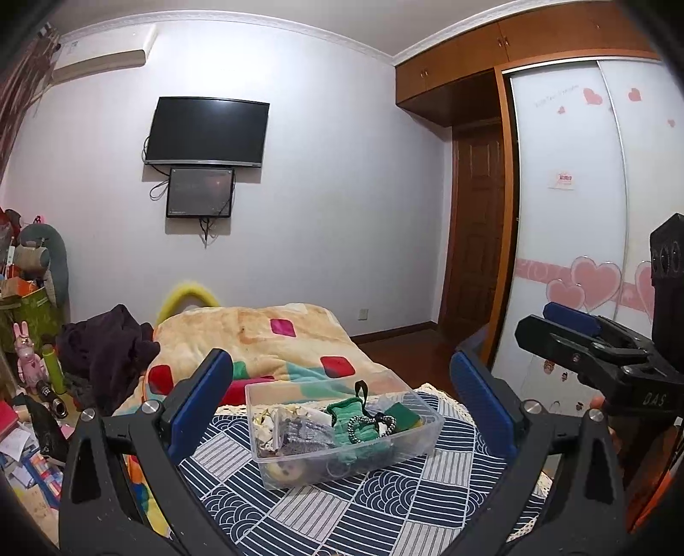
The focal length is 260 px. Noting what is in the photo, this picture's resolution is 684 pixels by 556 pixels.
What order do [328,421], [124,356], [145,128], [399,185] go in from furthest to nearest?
1. [399,185]
2. [145,128]
3. [124,356]
4. [328,421]

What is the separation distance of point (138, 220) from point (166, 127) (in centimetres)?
56.1

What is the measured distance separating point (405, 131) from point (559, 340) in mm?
2300

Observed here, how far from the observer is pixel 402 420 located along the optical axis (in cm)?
34.5

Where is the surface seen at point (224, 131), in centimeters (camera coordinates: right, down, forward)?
(-69.6, -84.8, 125.8)

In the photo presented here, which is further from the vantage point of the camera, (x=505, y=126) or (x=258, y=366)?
(x=505, y=126)

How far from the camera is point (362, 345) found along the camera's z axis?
2.106 metres

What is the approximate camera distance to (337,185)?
1.765 m

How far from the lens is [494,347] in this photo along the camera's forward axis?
1.287 metres

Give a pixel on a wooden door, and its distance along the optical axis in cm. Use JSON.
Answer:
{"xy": [475, 239], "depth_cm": 203.3}

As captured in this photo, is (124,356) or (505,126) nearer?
(124,356)

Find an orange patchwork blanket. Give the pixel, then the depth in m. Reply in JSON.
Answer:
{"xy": [265, 337], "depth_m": 0.798}

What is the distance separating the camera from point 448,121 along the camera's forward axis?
1.998m

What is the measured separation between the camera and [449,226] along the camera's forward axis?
89.89 inches

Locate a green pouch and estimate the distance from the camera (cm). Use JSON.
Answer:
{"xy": [345, 412], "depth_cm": 34.4}

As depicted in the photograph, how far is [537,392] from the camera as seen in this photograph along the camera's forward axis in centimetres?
68.8

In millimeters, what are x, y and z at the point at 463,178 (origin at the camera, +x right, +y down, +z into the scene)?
(1091, -888, 2099)

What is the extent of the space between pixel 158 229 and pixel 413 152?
2.025 meters

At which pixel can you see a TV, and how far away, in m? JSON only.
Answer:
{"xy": [207, 130], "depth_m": 1.204}

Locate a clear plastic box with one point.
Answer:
(410, 448)

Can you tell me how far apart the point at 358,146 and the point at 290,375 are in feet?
5.536

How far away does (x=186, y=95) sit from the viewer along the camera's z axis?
3.670 ft
